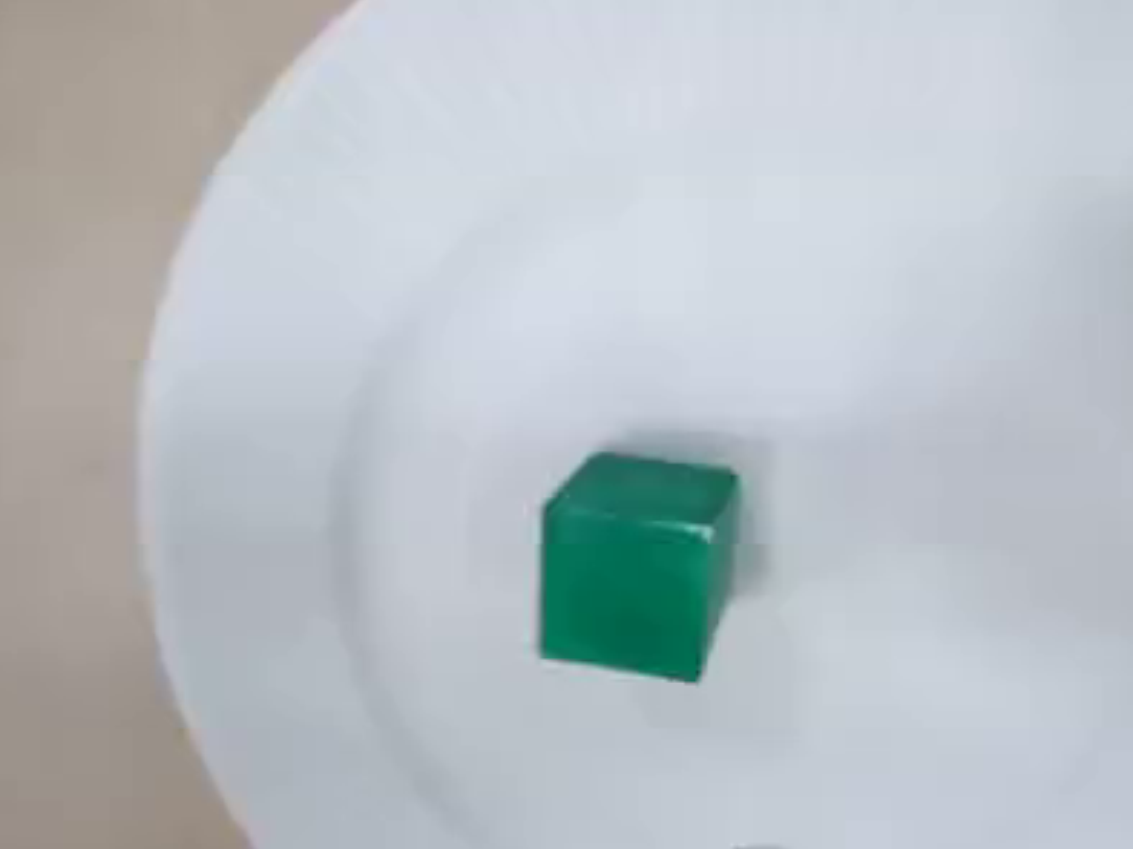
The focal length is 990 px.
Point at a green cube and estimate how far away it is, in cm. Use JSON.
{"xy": [636, 525], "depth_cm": 9.9}
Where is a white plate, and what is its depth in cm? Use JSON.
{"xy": [956, 176], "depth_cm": 9.8}
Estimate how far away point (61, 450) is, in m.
0.137
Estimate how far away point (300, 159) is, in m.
0.109
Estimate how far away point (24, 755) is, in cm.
16.1
